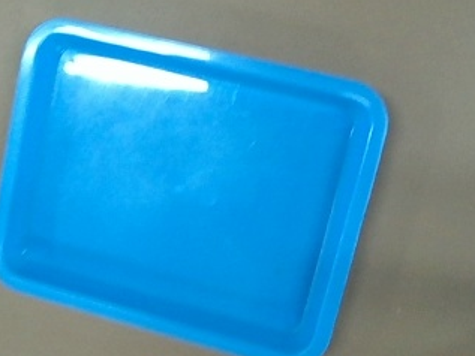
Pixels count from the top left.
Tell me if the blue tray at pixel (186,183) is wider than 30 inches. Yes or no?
no
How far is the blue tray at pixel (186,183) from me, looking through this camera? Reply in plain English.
Judging by eye, the blue tray at pixel (186,183) is 21.8 inches from the camera.
